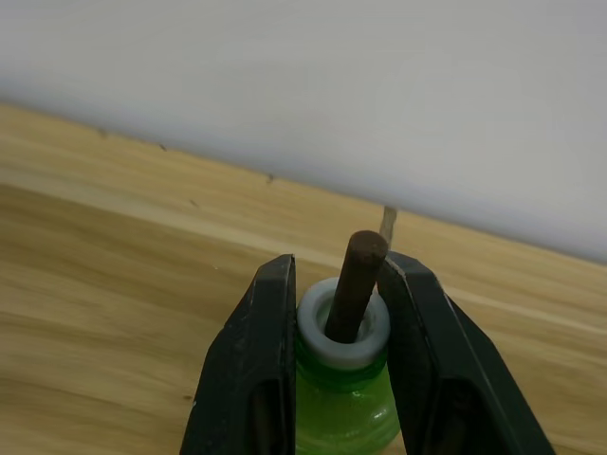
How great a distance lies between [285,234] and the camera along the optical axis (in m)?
0.196

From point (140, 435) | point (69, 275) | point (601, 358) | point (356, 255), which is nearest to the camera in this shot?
point (356, 255)

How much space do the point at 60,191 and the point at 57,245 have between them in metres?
0.033

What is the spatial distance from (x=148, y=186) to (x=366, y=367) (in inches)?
6.25

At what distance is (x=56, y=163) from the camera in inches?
7.42

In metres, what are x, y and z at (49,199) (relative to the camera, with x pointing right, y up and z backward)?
(-0.122, 0.014, -0.176)

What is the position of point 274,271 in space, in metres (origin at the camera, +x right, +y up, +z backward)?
(-0.006, -0.010, -0.082)

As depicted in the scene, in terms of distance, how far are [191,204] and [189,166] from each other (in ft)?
0.095

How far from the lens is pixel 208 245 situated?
0.593ft

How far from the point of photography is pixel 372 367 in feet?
0.261

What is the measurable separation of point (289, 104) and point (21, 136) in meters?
0.145

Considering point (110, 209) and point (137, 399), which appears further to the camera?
point (110, 209)

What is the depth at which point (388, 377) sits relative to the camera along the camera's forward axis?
3.30 inches

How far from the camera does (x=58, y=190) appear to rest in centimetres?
18.0

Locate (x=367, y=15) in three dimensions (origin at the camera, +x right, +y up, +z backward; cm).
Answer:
(3.1, 10.1, -17.4)

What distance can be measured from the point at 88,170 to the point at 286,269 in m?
0.159

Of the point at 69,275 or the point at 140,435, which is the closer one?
the point at 140,435

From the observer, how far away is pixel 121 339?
0.473ft

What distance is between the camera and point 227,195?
0.203m

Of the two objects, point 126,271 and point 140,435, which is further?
point 126,271

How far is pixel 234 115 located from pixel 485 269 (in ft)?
0.568

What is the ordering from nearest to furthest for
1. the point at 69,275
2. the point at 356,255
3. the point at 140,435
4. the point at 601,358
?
the point at 356,255 → the point at 140,435 → the point at 69,275 → the point at 601,358

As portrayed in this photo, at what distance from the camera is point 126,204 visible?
18.4cm
